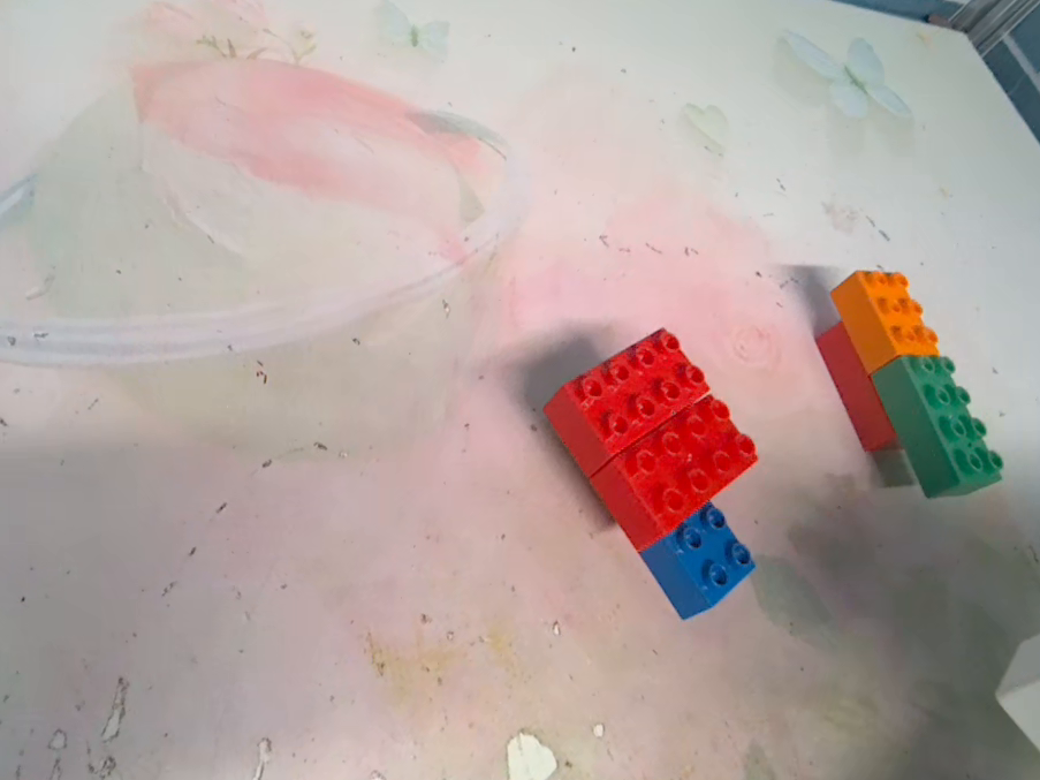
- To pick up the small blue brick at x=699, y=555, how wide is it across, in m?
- Maybe 0.034 meters.
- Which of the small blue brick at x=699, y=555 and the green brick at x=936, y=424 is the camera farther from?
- The more distant is the green brick.
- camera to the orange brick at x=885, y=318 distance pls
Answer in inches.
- Close to 15.0 inches.
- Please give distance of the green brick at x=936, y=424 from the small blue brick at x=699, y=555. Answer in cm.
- approx 15.6 centimeters
